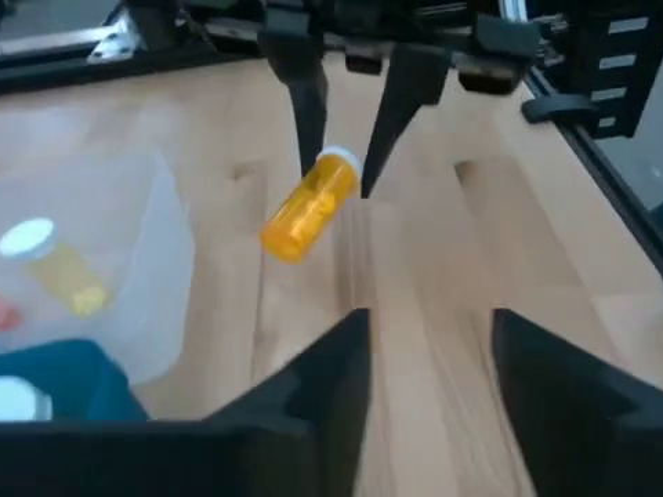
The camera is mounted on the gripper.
closer object to fingertips the white cap at [25, 243] vs the amber medicine bottle at [289, 234]: the amber medicine bottle
